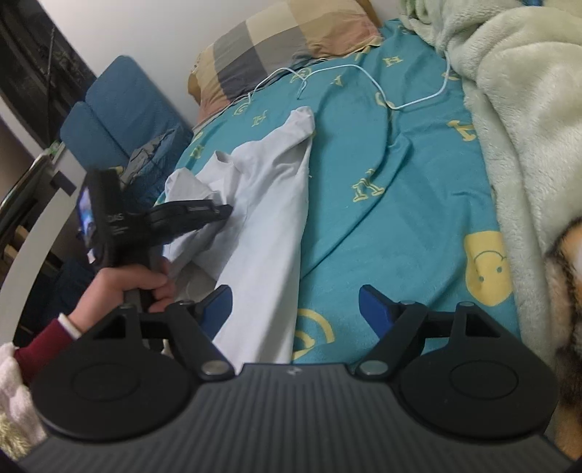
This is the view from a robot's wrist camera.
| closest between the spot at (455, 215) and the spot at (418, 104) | the spot at (455, 215) |
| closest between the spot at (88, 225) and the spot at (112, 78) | the spot at (88, 225) |
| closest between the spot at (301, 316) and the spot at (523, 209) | the spot at (523, 209) |
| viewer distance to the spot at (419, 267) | 21.7 centimetres |
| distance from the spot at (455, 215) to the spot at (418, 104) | 22.1 centimetres |
